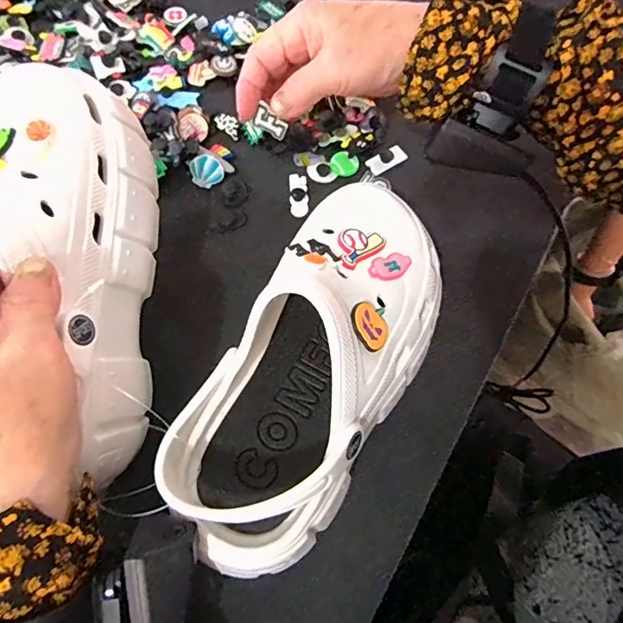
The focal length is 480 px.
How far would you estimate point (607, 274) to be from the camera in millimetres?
840

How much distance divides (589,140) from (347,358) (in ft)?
0.67

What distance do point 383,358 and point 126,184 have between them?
183mm

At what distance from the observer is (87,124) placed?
0.27m

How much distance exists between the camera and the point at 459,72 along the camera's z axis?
11.25 inches

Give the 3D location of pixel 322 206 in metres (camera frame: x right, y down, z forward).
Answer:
(0.007, -0.067, 0.307)

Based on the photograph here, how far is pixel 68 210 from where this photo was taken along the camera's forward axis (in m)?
0.25

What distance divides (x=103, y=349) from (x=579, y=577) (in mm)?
283

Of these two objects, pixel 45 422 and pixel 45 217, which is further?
pixel 45 217

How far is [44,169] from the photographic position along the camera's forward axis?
244 millimetres

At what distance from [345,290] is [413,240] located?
6.8 centimetres

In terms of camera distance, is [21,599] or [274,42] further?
[274,42]

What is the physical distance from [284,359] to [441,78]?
196 mm

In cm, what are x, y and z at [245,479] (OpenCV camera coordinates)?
(-3.5, 9.0, 25.5)

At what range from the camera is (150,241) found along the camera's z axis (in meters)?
0.31

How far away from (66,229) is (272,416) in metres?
0.15

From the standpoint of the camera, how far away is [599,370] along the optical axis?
0.89m

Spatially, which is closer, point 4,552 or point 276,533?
point 4,552

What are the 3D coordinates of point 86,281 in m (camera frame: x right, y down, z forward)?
(-0.121, -0.016, 0.257)

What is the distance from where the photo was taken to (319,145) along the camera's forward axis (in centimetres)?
40.9

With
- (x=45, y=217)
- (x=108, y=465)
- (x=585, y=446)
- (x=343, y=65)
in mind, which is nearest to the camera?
(x=45, y=217)

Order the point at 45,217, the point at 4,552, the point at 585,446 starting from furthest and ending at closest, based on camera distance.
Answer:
the point at 585,446
the point at 45,217
the point at 4,552

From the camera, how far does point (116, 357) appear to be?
0.892 ft
